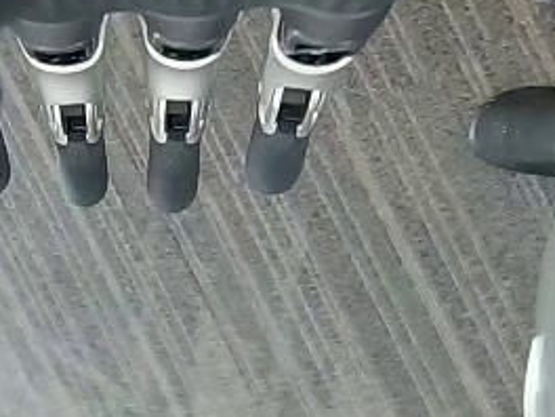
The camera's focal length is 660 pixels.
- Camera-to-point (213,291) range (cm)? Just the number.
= 70.3
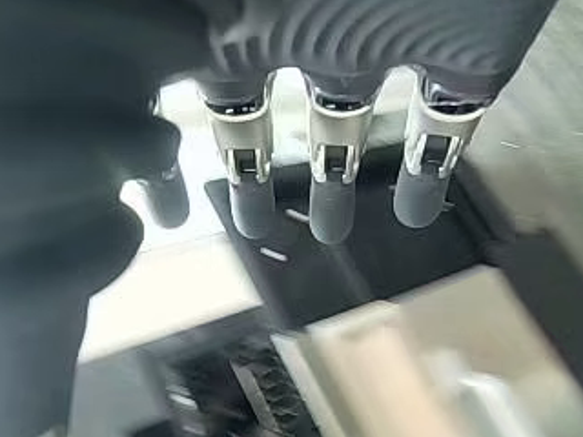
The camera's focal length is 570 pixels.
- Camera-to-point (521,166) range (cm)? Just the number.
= 82.4
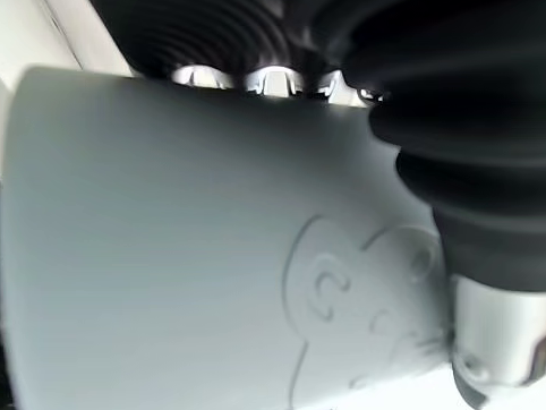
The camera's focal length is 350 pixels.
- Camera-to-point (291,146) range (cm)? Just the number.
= 8.1
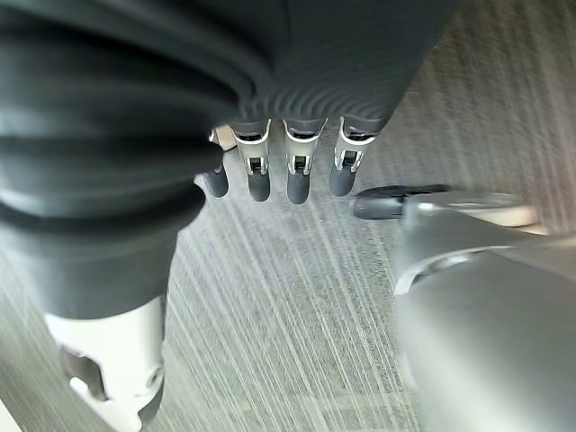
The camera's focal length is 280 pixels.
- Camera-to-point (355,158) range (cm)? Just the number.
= 16.0
